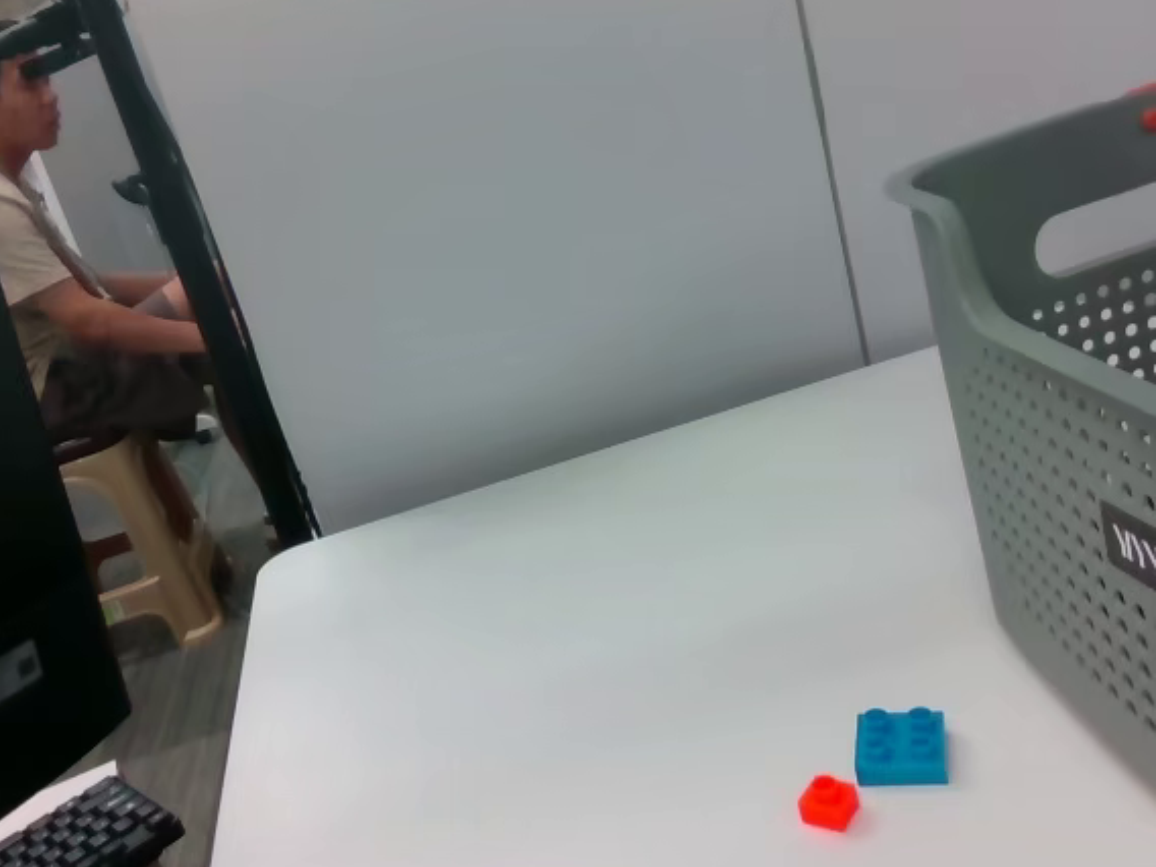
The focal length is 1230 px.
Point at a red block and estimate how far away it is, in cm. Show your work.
Location: (829, 800)
Edge pixels: (800, 795), (857, 809)
Apparent span = sqrt((857 - 800)**2 + (809 - 795)**2) = 59 px
Physical span ~ 2.0 cm
Distance from the camera = focal length * physical span / apparent span = 1230 * 2.0 / 59 = 41.7 cm
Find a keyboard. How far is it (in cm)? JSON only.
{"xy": [60, 847], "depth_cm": 87.1}
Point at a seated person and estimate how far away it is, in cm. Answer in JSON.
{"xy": [27, 255], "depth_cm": 213.8}
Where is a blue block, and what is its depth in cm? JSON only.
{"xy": [902, 743], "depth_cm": 45.4}
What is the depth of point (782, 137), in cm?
77.9
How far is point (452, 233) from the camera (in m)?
0.79
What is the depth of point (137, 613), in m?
2.45
